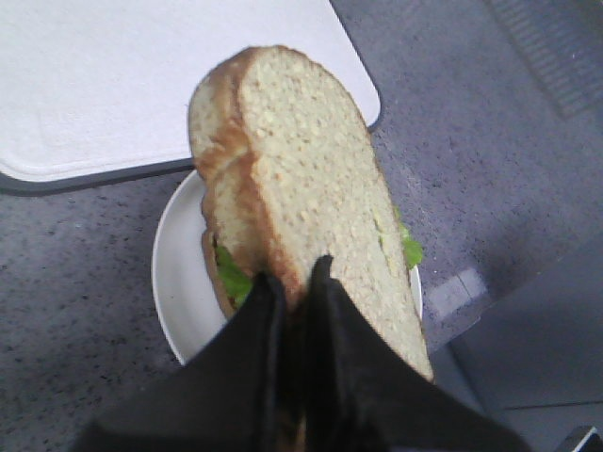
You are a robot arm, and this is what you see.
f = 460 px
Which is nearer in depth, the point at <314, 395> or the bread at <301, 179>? point at <314, 395>
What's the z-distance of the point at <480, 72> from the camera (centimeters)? 53.0
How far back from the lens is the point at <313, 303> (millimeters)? 111
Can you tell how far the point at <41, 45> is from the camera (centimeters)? 29.0
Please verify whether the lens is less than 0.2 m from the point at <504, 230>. No
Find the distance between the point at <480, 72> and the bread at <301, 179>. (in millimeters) 470
